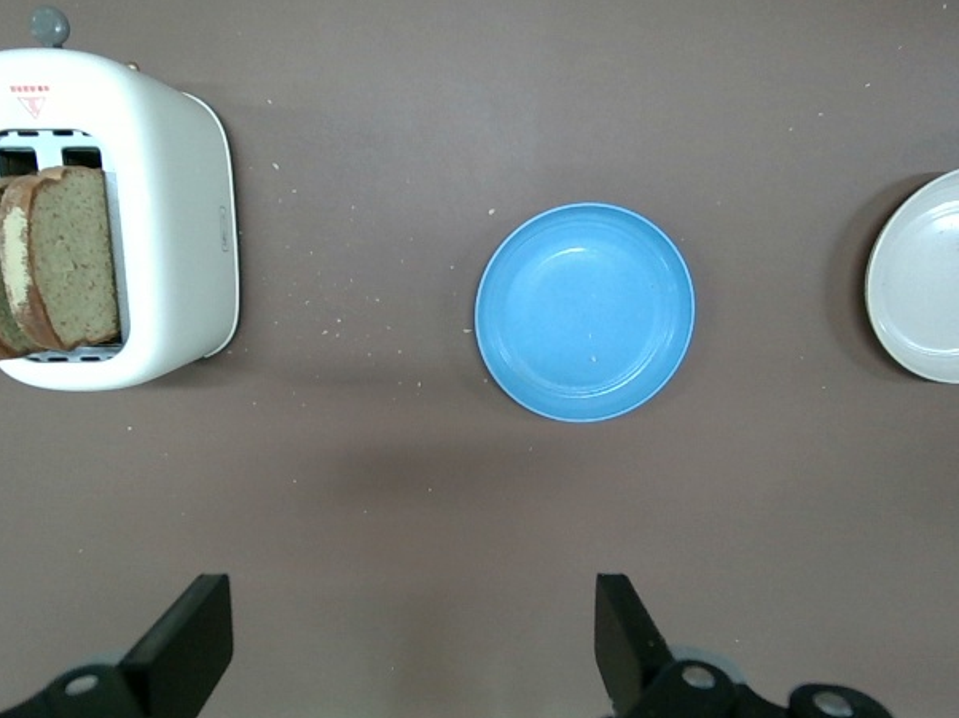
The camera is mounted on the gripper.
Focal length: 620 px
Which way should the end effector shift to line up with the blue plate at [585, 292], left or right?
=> Right.
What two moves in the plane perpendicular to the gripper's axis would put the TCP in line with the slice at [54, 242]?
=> 0.219m left, 0.109m up.
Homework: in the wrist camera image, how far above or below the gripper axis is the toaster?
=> 0.196m up.
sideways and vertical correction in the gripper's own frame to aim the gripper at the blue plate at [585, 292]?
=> 0.129m right, 0.083m up.
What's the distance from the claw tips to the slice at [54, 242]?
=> 0.313m.
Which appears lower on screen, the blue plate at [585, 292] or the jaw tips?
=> The jaw tips.
